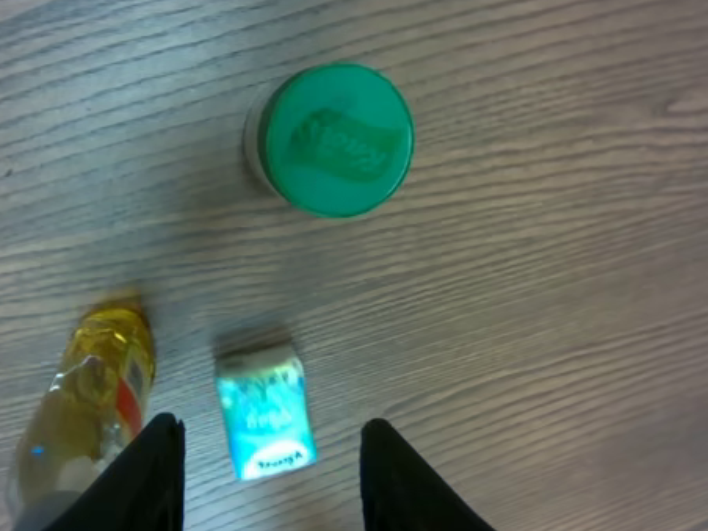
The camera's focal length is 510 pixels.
Q1. To push the bottle located at 83,425 off the nearer of the photo's left and right edges, which side of it do I poke, left or right?
(A) left (B) right
A1. (B)

Q2. If a hook dragged the bottle located at 83,425 horizontally until it lined up with the picture's centre, would it move left or right?
(A) left (B) right
A2. (B)

Q3. Moving at the same steady speed straight from the camera, which could the gripper reach last, the bottle located at 83,425 or the teal packet located at 257,376?
(A) the bottle (B) the teal packet
A3. (B)

